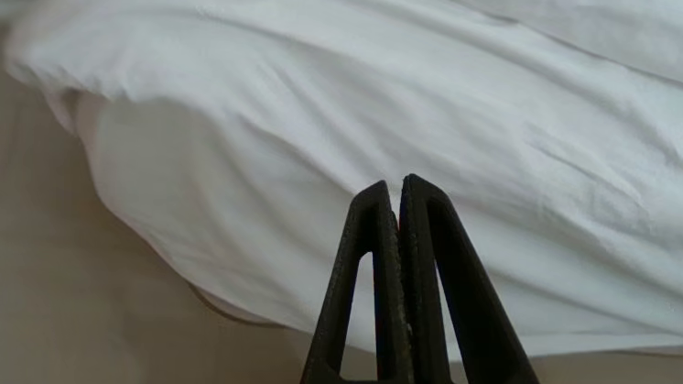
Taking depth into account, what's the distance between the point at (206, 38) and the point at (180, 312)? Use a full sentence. The point at (180, 312) lies at a distance from the point at (206, 38) of about 55.1 cm.
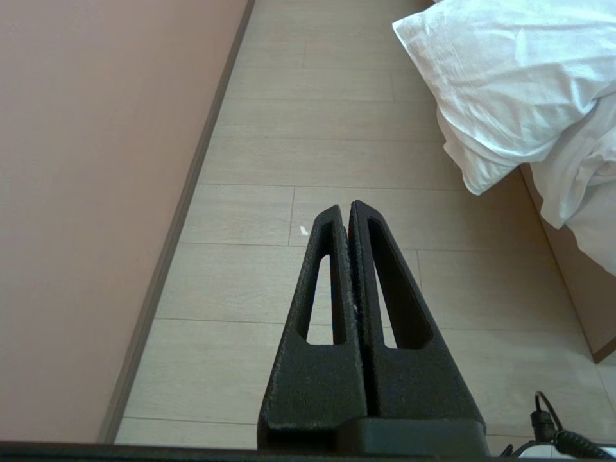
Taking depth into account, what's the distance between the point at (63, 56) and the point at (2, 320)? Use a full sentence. The point at (2, 320) lies at a distance from the point at (63, 56) of about 35.7 cm.
